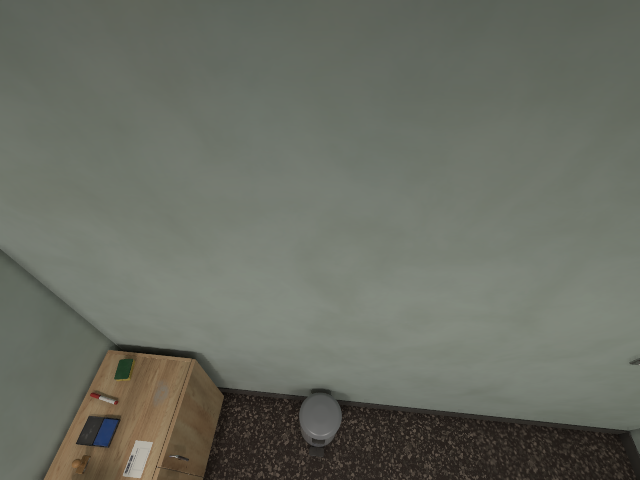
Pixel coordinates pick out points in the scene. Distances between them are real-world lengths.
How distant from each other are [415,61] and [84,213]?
35.54 inches

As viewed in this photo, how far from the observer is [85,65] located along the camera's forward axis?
57.1 centimetres

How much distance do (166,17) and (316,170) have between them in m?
0.360

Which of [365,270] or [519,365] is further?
[519,365]

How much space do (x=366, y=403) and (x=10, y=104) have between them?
2.282 meters

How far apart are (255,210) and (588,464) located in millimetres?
2760

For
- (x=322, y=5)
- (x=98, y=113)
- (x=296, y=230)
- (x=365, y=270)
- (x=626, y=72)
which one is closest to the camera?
(x=322, y=5)

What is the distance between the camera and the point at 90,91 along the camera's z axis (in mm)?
609

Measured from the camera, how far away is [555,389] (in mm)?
1667

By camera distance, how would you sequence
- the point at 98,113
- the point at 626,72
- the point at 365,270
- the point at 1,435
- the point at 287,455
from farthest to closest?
1. the point at 287,455
2. the point at 1,435
3. the point at 365,270
4. the point at 98,113
5. the point at 626,72

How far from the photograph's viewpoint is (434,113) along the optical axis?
0.582 m

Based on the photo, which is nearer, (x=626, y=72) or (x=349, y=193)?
(x=626, y=72)

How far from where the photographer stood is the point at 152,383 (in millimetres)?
1567

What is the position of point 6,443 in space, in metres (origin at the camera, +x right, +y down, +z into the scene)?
(-1.115, 0.724, 1.165)

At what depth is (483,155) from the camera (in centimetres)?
64.0

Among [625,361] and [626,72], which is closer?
[626,72]

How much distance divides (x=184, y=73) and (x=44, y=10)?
0.213 meters

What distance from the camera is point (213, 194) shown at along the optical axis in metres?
0.791

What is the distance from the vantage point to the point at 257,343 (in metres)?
1.540

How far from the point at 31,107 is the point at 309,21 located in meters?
0.580

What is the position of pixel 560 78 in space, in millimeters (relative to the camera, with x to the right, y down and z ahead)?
(380, -256, 518)

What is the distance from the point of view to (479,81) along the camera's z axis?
53.3 cm

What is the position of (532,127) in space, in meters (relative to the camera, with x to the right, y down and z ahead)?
(0.380, -0.201, 0.586)
